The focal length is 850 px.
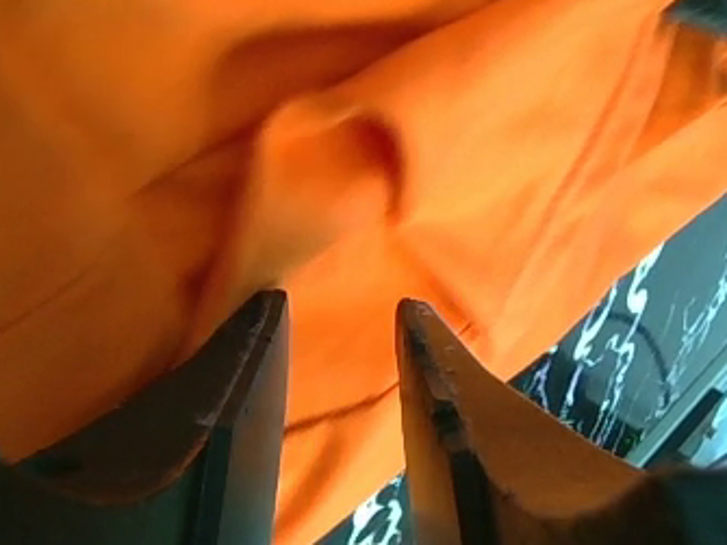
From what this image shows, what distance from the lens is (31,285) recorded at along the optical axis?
0.348ft

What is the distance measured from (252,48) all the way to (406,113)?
0.090 feet

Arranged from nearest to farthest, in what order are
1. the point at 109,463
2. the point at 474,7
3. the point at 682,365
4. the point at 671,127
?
1. the point at 109,463
2. the point at 474,7
3. the point at 671,127
4. the point at 682,365

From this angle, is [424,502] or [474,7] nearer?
[424,502]

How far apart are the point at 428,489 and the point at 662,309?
35.1 cm

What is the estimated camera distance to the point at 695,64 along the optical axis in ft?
0.76

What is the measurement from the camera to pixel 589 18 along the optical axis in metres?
0.17

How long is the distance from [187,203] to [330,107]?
0.03 m

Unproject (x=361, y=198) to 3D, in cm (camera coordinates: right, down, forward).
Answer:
(0.0, -1.2, 13.7)

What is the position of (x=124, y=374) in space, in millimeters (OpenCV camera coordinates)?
(-34, 14, 121)

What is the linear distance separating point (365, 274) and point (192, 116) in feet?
0.17

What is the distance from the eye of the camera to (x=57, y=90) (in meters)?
0.10

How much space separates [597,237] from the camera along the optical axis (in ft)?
0.82

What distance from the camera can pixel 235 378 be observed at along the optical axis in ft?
0.34

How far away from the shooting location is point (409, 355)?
5.00 inches

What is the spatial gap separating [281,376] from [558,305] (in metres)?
0.14

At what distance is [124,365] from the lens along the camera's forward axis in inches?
4.74

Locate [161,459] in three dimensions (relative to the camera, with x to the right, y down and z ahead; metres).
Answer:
(-0.018, 0.017, 0.077)

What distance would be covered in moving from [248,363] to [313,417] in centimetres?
5.8

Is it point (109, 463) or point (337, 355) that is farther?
point (337, 355)

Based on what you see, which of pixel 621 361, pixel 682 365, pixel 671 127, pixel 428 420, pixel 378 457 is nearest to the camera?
pixel 428 420

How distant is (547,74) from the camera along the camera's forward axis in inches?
6.42

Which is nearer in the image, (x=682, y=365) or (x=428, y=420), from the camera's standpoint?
(x=428, y=420)
